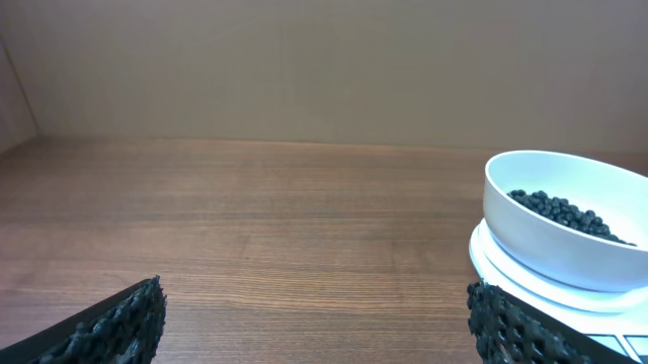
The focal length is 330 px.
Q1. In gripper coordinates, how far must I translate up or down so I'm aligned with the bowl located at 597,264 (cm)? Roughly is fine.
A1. 9 cm down

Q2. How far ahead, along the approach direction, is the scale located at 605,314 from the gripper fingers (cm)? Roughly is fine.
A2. 12 cm

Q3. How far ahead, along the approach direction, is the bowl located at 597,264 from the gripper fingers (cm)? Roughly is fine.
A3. 12 cm

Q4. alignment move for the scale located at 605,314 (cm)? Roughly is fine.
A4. 23 cm to the right; 15 cm down

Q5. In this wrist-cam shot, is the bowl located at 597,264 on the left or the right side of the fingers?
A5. right

